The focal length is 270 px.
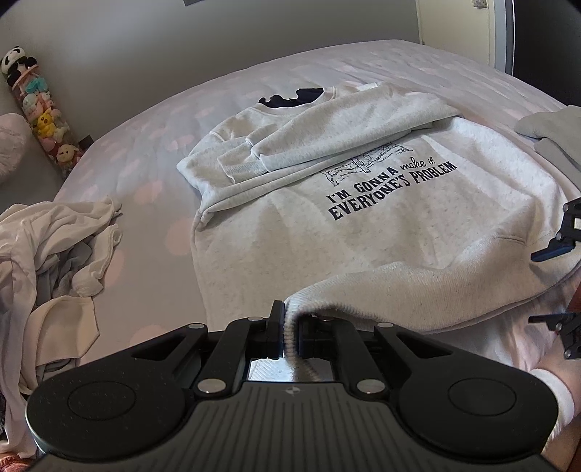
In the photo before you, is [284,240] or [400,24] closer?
[284,240]

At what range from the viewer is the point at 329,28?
1.561 metres

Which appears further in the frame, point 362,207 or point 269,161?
point 269,161

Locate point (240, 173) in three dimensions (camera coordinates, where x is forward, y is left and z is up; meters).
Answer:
(0.378, 0.075, 0.100)

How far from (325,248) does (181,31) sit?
1936mm

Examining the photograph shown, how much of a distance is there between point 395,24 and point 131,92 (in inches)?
86.23

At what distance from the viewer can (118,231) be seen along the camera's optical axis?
1.283 feet

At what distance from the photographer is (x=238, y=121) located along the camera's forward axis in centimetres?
48.4

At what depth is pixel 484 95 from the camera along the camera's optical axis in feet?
1.594

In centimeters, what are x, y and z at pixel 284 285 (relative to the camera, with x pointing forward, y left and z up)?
(26.0, 0.7, -4.1)

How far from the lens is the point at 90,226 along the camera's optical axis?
0.366 metres

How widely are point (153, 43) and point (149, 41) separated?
3.7 cm

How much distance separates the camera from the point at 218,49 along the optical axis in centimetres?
148.6

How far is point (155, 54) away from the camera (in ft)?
4.445

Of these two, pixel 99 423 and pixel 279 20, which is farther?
pixel 279 20

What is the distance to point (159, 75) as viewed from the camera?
1472mm

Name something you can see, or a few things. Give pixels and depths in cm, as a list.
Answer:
- pale pink-spotted bed (225, 109): 65.8 cm
- light grey printed sweatshirt (363, 225): 29.0 cm

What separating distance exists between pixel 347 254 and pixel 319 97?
15.28 inches
